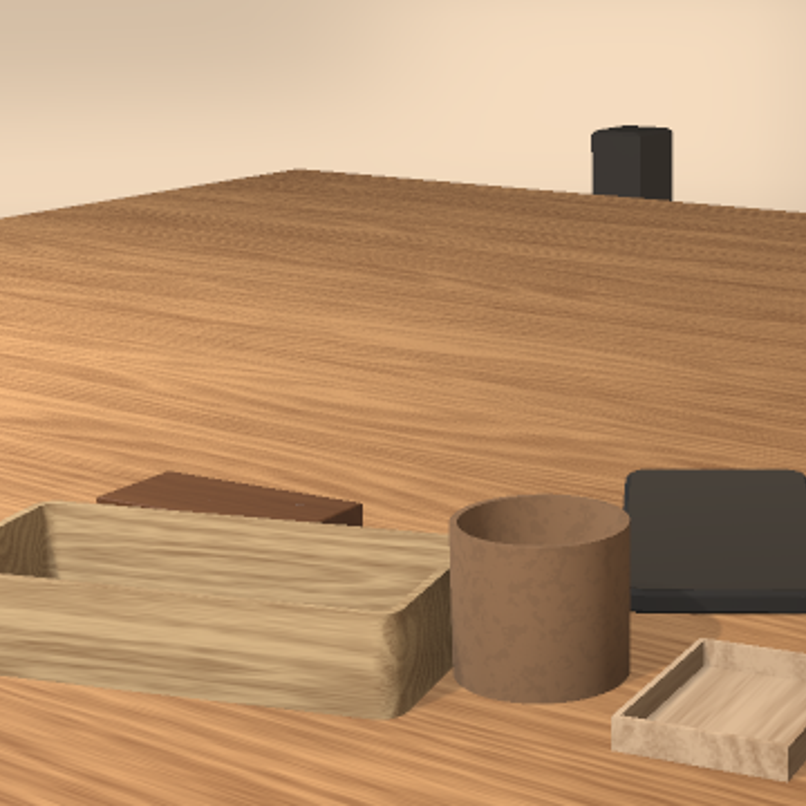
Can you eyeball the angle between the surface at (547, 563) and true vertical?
0 deg
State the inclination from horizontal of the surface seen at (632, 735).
90 deg
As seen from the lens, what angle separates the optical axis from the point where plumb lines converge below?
76 deg
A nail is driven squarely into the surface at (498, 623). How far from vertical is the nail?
90 deg
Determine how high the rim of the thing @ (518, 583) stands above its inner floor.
0.041 m
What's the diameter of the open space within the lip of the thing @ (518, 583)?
0.049 m
